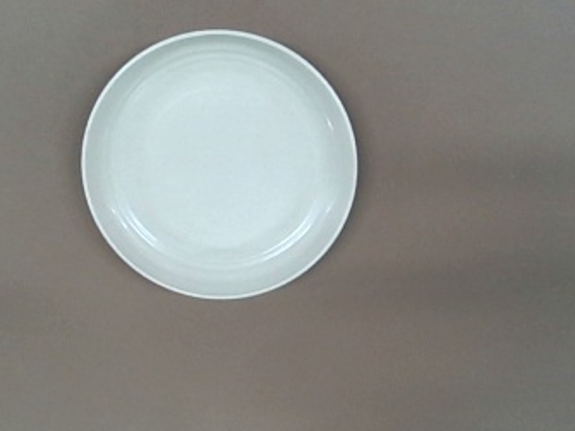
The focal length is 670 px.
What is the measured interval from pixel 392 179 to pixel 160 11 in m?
0.210

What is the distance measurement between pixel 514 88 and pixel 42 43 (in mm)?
344

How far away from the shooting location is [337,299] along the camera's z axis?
541mm

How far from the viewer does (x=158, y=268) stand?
50.8 cm

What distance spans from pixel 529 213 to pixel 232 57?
261mm

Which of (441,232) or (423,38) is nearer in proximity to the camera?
(423,38)

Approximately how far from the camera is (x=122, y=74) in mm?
456

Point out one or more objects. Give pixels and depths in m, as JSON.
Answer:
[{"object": "beige plate", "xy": [220, 162], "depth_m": 0.498}]

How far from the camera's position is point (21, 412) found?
55.8cm

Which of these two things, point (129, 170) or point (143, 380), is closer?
point (129, 170)

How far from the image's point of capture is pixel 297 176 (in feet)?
1.654

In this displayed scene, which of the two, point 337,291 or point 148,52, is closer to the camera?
point 148,52

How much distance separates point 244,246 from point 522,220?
22.1cm

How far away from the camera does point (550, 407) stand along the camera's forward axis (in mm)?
582

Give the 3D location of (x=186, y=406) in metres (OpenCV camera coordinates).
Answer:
(-0.087, 0.164, 0.564)

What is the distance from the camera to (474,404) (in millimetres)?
577

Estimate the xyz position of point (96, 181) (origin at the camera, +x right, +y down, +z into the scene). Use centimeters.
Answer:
(-13.9, -2.5, 48.1)

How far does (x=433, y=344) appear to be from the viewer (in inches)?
21.95
